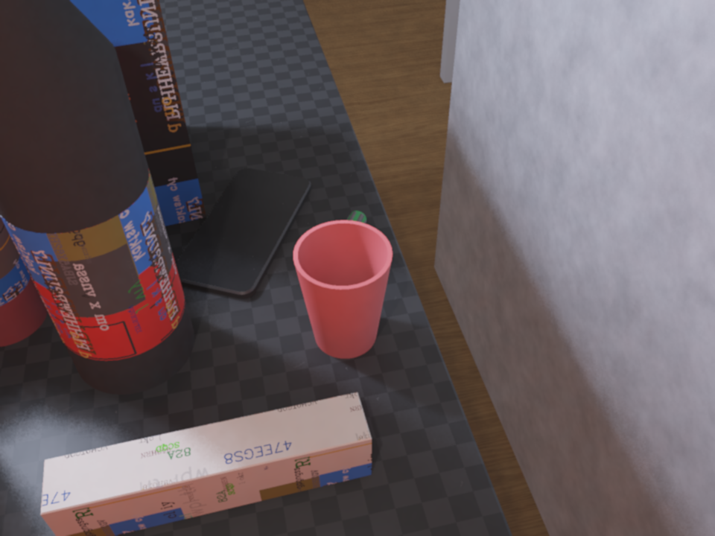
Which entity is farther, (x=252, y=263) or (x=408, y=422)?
(x=252, y=263)

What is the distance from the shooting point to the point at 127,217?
400mm

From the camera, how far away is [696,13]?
0.64 m

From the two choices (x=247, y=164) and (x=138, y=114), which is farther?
(x=247, y=164)

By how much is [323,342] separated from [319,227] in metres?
0.09

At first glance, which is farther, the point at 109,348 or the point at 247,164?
the point at 247,164

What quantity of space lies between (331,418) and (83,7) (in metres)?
0.32

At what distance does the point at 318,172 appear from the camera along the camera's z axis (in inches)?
26.46

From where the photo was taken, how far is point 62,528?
1.312ft

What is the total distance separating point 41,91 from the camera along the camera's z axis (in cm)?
32.9

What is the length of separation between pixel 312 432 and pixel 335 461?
2.4 centimetres

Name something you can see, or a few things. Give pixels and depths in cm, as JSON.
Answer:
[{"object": "cup", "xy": [343, 264], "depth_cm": 51.3}]

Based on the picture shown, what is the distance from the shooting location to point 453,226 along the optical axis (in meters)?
1.49

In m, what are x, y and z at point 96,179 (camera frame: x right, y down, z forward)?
(-0.140, -0.047, 0.371)

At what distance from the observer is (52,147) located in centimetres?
34.7

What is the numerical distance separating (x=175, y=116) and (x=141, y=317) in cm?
18.1

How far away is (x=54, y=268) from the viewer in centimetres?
40.3

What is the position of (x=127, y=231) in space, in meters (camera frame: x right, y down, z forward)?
(-0.134, -0.021, 0.405)
